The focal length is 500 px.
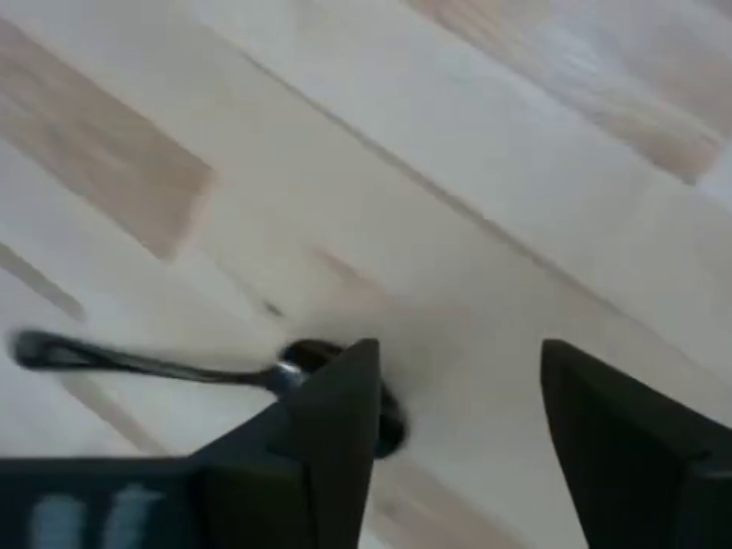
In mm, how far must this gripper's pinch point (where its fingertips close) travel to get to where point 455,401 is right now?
83

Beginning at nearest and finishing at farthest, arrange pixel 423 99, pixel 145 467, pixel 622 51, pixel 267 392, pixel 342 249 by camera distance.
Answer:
pixel 145 467 → pixel 622 51 → pixel 423 99 → pixel 342 249 → pixel 267 392

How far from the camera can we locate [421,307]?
0.600ft

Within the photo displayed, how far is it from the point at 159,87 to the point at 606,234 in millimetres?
180

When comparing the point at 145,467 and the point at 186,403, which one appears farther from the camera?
the point at 186,403

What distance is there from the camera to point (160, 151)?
0.212 m

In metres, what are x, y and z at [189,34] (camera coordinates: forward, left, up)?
(0.198, 0.067, 0.093)

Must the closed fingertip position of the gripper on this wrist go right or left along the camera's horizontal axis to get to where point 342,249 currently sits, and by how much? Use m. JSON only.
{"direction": "left", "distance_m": 0.031}

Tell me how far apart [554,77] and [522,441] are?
0.420 ft

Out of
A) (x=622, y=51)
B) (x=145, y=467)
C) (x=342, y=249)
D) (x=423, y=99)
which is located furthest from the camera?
(x=342, y=249)

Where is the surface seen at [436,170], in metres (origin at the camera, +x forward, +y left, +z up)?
(0.172, -0.025, 0.037)

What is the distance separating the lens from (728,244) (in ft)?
0.467

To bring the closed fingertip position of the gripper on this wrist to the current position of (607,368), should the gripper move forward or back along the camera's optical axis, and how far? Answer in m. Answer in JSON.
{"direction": "back", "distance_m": 0.023}

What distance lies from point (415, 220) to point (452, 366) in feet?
0.184

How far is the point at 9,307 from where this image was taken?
261mm

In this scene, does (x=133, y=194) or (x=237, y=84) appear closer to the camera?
(x=237, y=84)

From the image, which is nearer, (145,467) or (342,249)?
(145,467)

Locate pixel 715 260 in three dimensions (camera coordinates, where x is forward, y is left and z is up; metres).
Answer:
(0.144, -0.111, 0.005)

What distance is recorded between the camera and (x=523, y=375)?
17.3cm

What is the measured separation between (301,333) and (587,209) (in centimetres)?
11.9

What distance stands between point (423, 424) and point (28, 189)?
8.20 inches

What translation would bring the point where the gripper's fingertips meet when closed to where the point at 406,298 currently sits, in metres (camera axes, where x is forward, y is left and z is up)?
(0.077, 0.007, 0.011)

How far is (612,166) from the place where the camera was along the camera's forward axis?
0.151m

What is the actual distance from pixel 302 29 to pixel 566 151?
103 millimetres

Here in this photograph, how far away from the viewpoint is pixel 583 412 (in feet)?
0.261

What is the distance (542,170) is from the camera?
0.159 metres

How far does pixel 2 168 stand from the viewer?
24.6cm
